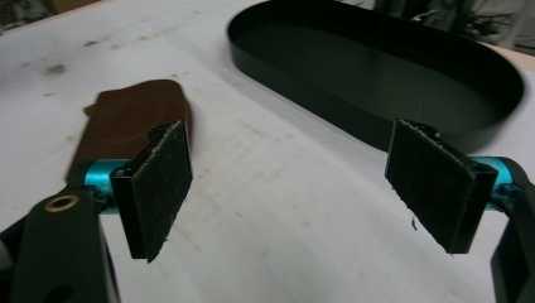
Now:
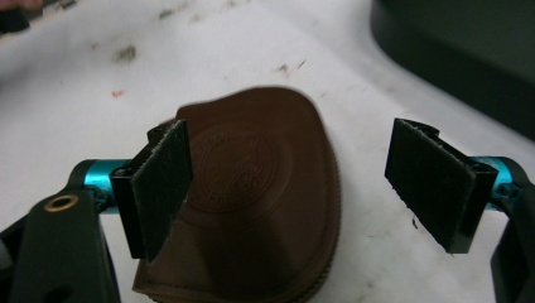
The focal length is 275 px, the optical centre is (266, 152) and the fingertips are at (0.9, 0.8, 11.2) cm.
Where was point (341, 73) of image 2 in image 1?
[209, 77]
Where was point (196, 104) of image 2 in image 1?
[111, 90]
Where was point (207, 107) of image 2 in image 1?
[120, 92]
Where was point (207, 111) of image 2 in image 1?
[119, 93]
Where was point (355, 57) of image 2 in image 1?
[219, 69]
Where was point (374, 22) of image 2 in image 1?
[232, 51]
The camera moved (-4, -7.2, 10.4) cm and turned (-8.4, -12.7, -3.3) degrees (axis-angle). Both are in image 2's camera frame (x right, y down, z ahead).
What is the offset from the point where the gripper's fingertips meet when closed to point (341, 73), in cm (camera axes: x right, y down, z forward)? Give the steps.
Same point in image 1: (209, 77)
Lens distortion: small
Without the rotation = (209, 77) rotated by (8.4, 12.7, 3.3) degrees = (275, 32)
Shift in x = 275 - 341 = -66 px
Pixels from centre = 275 - 266 = 9 px
Depth = (focal length * move right - pixels from centre * move ahead) / shift = (275 * (-4) - 9 * 10.4) / (-66) = (-1100 - 93.6) / (-66) = -1193.6 / (-66) = 18.1 cm
Right of the camera = (x - centre x) * depth / focal length = (341 - 266) * 18.1 / 275 = 4.9 cm
Down from the camera = (y - centre y) * depth / focal length = (73 - 152) * 18.1 / 275 = -5.2 cm
From the fingertips = (right, down, depth) - fingertips = (4.9, -5.2, 18.1) - (0.9, 0.8, 11.2) = (4.0, -6.0, 6.9) cm
Between the fingers? no
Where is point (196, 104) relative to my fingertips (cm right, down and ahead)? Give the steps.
Same point in image 1: (111, 90)
Lens distortion: small
Without the rotation = (111, 90) rotated by (8.4, 12.7, 3.3) degrees = (183, 47)
Shift in y = 47 - 104 = -57 px
Pixels from centre = 47 - 152 = -105 px
Depth = (focal length * move down - pixels from centre * move ahead) / shift = (275 * (-7.2) - (-105) * 10.4) / (-57) = (-1980 - (-1092)) / (-57) = -888 / (-57) = 15.6 cm
Right of the camera = (x - centre x) * depth / focal length = (196 - 266) * 15.6 / 275 = -4.0 cm
Down from the camera = (y - centre y) * depth / focal length = (104 - 152) * 15.6 / 275 = -2.7 cm
From the fingertips = (right, down, depth) - fingertips = (-4.0, -2.7, 15.6) - (0.9, 0.8, 11.2) = (-4.9, -3.5, 4.4) cm
Between the fingers? no
